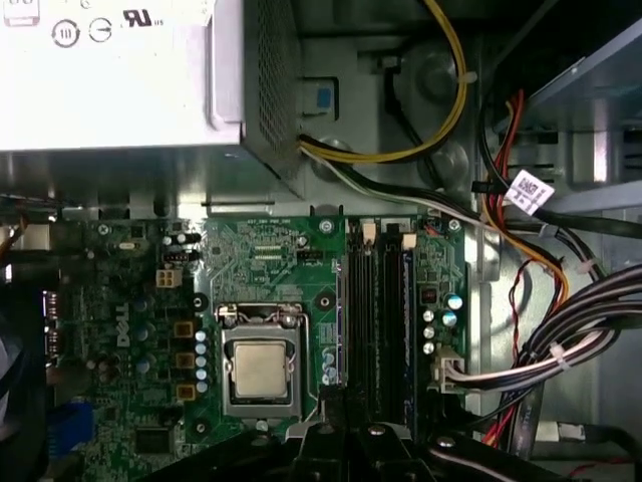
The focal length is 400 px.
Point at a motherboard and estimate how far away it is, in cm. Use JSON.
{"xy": [204, 330], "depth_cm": 23.1}
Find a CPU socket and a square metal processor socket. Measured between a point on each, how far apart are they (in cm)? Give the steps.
CPU socket: at (262, 346), depth ≈ 22.5 cm
Square metal processor socket: at (259, 376), depth ≈ 22.6 cm
Offset across the image ≈ 1.7 cm
Depth offset = 22.6 − 22.5 = 0.1 cm
Distance = √(offset across the image² + depth offset²) = √(1.7² + 0.1²) = 1.7 cm
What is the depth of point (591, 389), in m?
0.236
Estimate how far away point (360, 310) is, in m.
0.223
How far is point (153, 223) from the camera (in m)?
0.233
